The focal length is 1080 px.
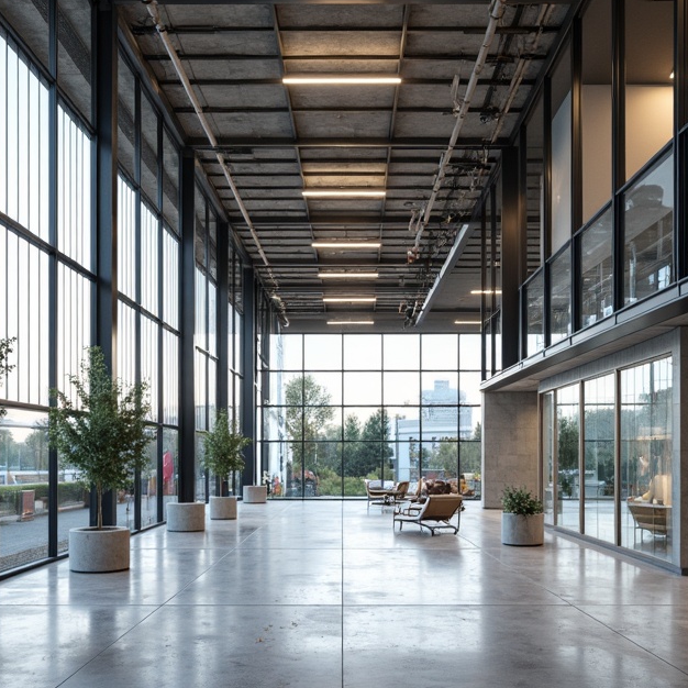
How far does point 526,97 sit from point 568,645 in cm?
1462

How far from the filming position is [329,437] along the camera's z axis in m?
49.5

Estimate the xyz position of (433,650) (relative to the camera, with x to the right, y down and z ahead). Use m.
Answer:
(0.77, 2.61, 9.44)

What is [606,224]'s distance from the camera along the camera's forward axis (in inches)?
609

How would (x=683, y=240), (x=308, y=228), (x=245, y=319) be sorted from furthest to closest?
1. (x=245, y=319)
2. (x=308, y=228)
3. (x=683, y=240)

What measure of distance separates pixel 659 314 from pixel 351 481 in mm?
36446

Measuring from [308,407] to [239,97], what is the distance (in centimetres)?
2921

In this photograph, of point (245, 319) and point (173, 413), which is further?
point (245, 319)

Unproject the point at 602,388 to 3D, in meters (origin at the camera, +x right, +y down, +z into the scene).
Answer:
(4.63, 0.79, 19.49)

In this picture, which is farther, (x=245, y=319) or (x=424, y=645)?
(x=245, y=319)

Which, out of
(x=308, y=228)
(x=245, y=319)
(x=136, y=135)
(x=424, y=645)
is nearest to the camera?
(x=424, y=645)

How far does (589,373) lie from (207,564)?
814cm

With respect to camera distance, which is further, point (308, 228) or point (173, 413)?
point (308, 228)

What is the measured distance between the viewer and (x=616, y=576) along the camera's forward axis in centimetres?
1497

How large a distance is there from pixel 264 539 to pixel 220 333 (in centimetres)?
1263

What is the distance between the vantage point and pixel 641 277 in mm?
13596

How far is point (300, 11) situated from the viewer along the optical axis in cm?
1769

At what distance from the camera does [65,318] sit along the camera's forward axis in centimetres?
1691

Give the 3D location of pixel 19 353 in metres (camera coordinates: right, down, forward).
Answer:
(-4.38, 0.12, 14.63)

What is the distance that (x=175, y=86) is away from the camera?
21.4m

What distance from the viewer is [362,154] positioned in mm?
25632

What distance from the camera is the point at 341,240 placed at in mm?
34898

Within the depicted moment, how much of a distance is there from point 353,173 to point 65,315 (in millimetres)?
11868
